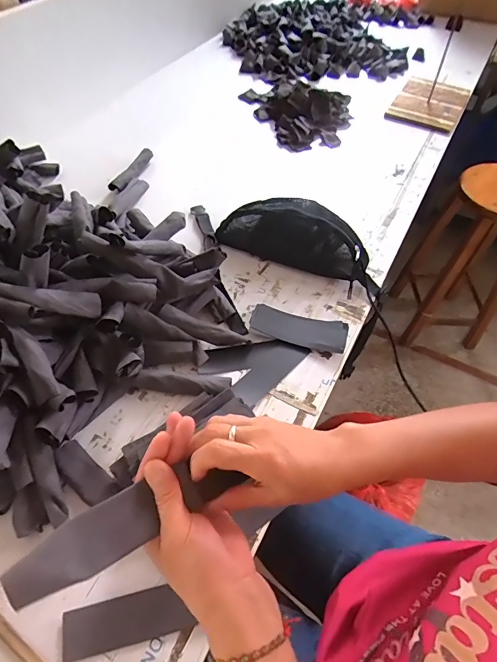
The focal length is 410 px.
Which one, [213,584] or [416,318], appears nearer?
[213,584]

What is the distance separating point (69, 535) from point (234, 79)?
133.1 centimetres

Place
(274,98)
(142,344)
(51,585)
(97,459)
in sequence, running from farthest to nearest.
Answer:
1. (274,98)
2. (142,344)
3. (97,459)
4. (51,585)

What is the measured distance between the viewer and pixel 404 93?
1.180 m

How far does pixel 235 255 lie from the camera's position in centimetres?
76.0

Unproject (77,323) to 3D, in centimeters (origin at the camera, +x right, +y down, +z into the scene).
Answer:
(-23.1, -1.0, 55.0)

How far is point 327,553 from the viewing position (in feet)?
1.814

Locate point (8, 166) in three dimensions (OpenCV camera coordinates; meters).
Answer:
(-0.433, -0.298, 0.735)

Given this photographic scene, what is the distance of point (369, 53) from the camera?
4.126 ft

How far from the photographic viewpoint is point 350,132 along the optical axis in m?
1.084

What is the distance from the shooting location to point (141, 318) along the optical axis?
0.583 metres

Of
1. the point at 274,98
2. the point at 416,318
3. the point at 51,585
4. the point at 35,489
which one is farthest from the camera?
the point at 416,318

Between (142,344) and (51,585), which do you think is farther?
(142,344)

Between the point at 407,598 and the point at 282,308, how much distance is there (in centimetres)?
44.6

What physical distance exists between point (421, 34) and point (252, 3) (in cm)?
61.4

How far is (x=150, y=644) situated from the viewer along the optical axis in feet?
1.378

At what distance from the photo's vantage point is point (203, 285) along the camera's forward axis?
62.8 cm

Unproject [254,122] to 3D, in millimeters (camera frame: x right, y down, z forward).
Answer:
(16, -561, 1096)

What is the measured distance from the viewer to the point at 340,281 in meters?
0.734

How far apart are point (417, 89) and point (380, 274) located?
0.759 m

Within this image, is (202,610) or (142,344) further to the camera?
(142,344)

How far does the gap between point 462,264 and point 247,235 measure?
1066 mm

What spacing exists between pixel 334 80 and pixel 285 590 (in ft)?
4.238
